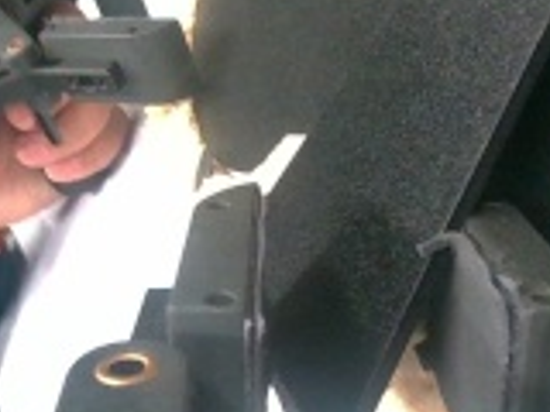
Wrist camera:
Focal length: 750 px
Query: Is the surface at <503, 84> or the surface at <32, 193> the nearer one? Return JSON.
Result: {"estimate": "surface at <503, 84>"}
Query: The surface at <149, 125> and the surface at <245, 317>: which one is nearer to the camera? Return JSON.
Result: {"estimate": "surface at <245, 317>"}
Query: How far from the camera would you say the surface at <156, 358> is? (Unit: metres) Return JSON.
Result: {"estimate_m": 0.070}
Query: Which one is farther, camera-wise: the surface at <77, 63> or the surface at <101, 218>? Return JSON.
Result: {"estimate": "surface at <101, 218>"}
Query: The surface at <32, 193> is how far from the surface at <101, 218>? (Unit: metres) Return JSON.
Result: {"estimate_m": 0.029}
